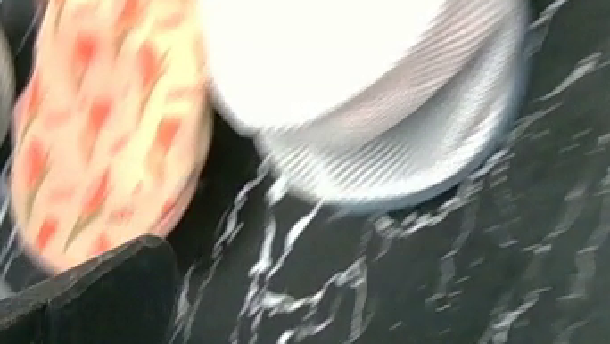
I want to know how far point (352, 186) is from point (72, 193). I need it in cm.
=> 19.8 centimeters
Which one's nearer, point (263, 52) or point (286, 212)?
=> point (263, 52)
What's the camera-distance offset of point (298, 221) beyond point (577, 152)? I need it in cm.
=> 9.9 centimeters
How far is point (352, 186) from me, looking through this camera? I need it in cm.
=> 38.8 centimeters
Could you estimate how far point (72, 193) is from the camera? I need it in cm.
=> 50.1 centimeters
